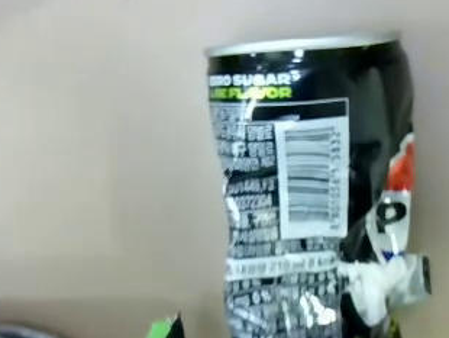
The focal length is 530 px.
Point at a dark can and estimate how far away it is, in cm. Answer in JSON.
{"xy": [312, 121], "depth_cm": 11.4}
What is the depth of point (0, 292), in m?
0.175
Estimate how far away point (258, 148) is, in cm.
11.6
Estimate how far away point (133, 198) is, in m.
0.165
